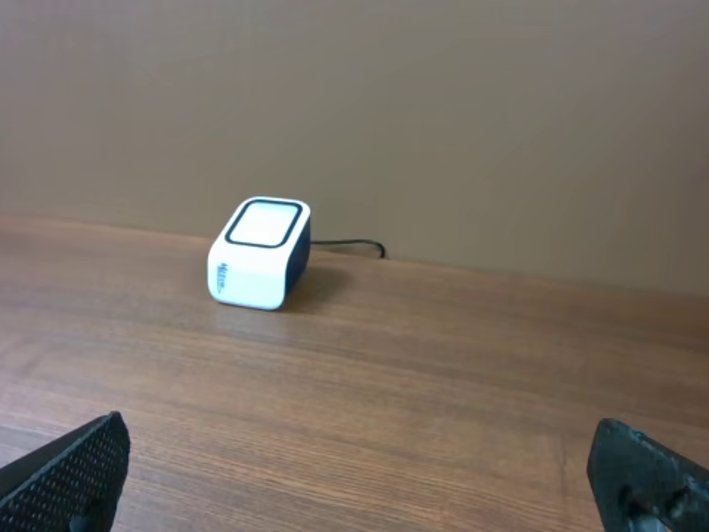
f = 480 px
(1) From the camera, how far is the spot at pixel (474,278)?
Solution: 59.1 centimetres
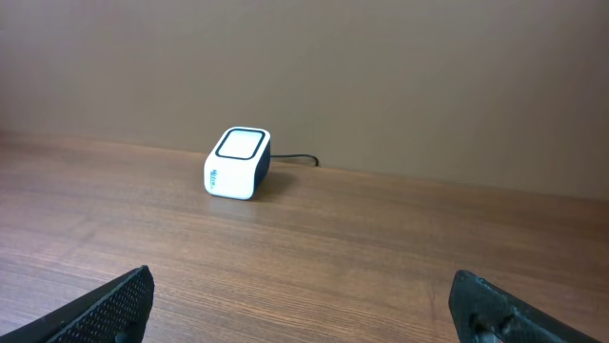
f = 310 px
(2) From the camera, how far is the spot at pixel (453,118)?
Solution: 54.8 centimetres
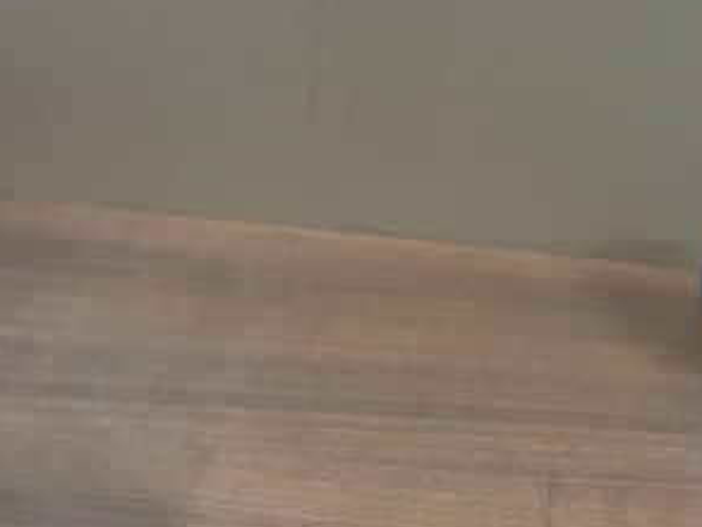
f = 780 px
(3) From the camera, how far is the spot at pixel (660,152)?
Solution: 57.6 centimetres
